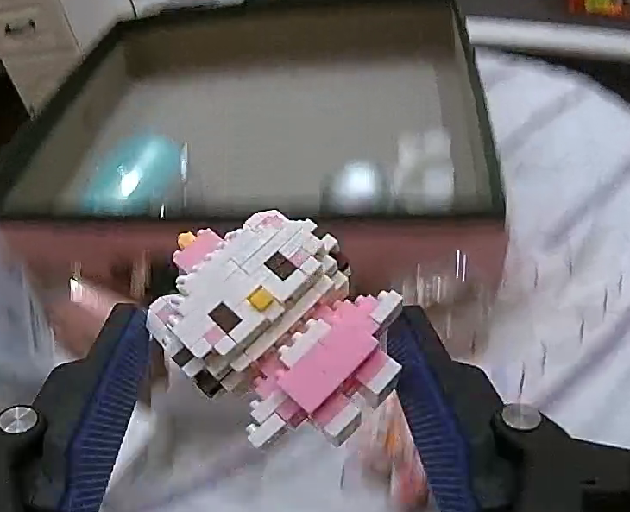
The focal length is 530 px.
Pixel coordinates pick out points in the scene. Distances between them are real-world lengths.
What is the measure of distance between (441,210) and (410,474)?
0.344 feet

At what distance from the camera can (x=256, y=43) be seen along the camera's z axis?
40.4 cm

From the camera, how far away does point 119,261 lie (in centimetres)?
26.2

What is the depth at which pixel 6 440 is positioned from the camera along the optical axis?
6.5 centimetres

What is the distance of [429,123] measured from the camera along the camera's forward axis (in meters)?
0.332

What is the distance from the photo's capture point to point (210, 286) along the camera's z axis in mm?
111

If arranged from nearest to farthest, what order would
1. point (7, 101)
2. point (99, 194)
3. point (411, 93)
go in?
1. point (99, 194)
2. point (411, 93)
3. point (7, 101)

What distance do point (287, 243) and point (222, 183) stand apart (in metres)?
0.216

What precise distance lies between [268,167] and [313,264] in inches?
8.76

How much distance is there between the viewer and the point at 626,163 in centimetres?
28.1

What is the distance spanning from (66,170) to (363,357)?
0.309 metres

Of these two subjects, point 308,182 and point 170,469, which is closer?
point 170,469

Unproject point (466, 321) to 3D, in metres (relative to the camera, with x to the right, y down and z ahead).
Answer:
(0.067, 0.030, 0.229)

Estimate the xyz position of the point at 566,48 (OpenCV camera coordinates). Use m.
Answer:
(0.523, -0.400, 0.939)

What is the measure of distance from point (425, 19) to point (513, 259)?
21.3 cm

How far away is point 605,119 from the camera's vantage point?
1.017 feet

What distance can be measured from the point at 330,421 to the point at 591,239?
0.683ft

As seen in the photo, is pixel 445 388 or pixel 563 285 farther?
pixel 563 285

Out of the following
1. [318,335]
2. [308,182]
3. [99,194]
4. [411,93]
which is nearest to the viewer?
[318,335]

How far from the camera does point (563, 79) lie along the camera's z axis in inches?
13.61

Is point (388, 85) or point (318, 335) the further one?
point (388, 85)

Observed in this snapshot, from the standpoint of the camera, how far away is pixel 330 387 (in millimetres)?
103

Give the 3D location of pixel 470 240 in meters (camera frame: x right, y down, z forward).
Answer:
(0.066, -0.005, 0.219)
